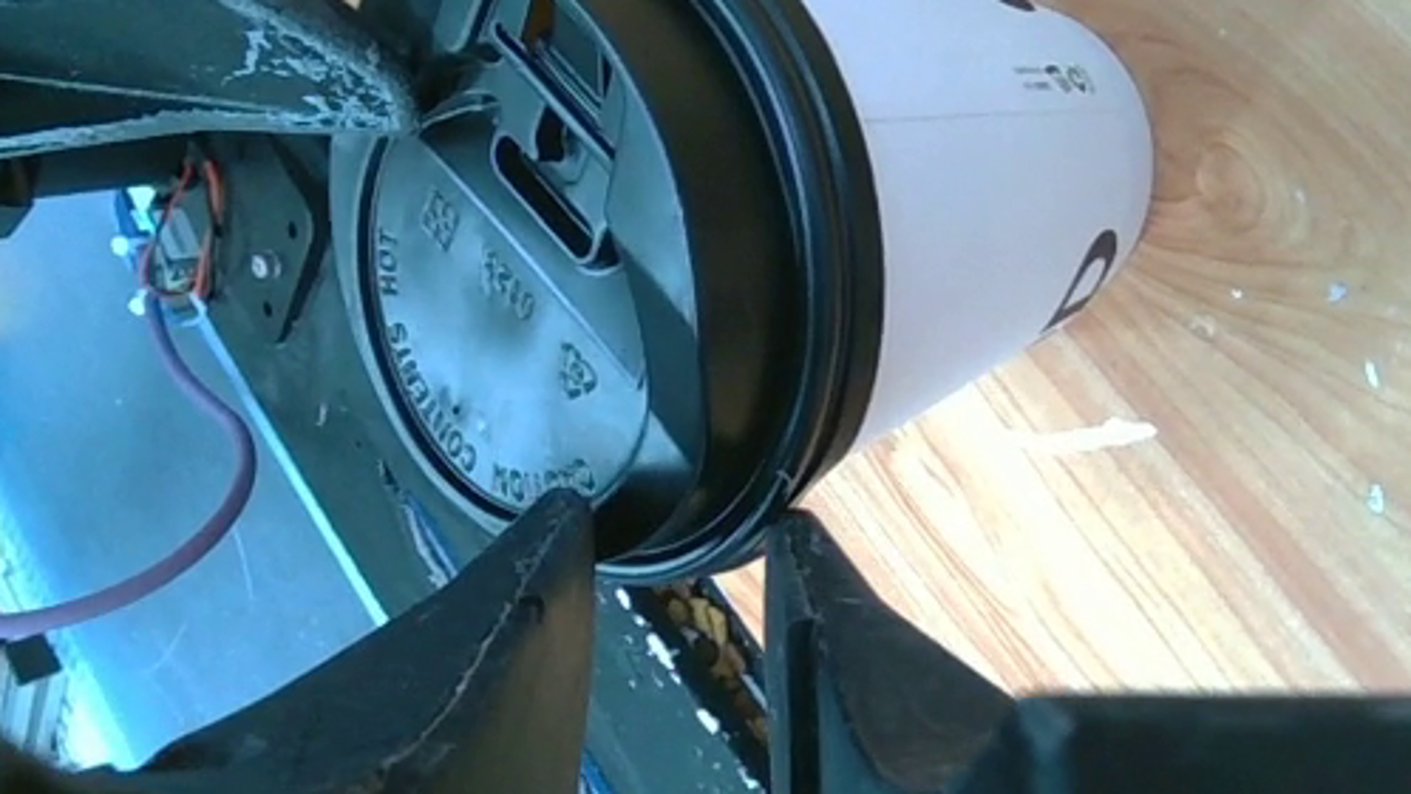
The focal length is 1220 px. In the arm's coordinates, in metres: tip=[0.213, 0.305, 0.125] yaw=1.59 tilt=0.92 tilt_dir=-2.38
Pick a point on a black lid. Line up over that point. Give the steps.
Black lid: pixel (610, 279)
Going straight down, the gripper lands at: (679, 520)
Offset right in the image ≈ -0.002 m
Offset up in the image ≈ 0.031 m
Image right, in the arm's axes = (cos(yaw), sin(yaw)) = (cos(1.59), sin(1.59)) = (-0.019, 1.000)
Image up, in the arm's axes = (-sin(yaw), cos(yaw)) = (-1.000, -0.019)
Move = offset right × image right + offset up × image up = -0.002 × (-0.019, 1.000) + 0.031 × (-1.000, -0.019) = (-0.031, -0.003) m
Target = tip + move = (0.213, 0.305) + (-0.031, -0.003) = (0.182, 0.302) m
Length of the move = √((-0.031)² + (-0.003)²) = 0.031 m
Lined up to begin with (within 0.02 m)? 0.031 ≥ 0.02, so no
